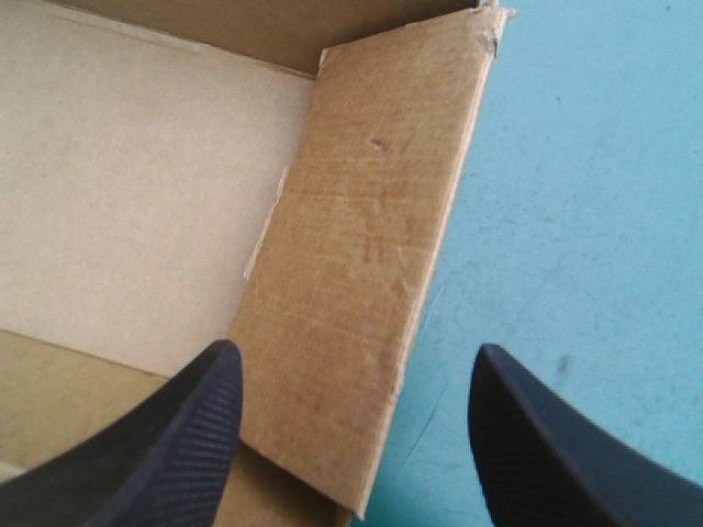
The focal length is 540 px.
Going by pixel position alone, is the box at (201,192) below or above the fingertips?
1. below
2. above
2

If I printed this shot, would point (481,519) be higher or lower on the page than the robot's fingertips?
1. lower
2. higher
1

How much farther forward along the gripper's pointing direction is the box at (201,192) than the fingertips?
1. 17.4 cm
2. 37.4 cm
1

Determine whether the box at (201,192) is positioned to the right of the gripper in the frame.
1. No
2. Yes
1

